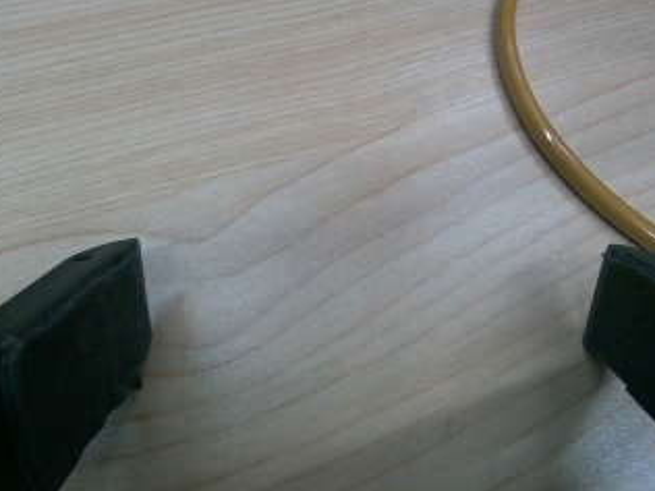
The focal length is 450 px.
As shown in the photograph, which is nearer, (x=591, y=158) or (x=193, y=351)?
(x=193, y=351)

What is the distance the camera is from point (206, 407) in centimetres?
10.4

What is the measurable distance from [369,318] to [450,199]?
4.2cm

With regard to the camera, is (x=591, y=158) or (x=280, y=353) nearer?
(x=280, y=353)

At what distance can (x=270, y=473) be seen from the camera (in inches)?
3.89

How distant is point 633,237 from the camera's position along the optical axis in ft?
0.411

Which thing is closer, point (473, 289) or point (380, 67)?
point (473, 289)

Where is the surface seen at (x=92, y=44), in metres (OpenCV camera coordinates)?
(-0.077, -0.066, 0.147)

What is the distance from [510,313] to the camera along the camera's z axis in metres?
0.115

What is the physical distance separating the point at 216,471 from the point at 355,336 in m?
0.043

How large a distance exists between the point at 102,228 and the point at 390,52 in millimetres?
104

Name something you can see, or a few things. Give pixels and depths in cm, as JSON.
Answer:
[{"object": "stand", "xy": [548, 141], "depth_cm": 13.3}]

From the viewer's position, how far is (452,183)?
0.129m

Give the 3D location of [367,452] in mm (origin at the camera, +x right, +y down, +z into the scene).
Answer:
(9, 47, 101)

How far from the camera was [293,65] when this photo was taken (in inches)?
5.71

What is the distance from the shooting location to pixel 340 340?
0.363 ft

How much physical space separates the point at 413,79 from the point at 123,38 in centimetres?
9.7

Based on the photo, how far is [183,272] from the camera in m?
0.116
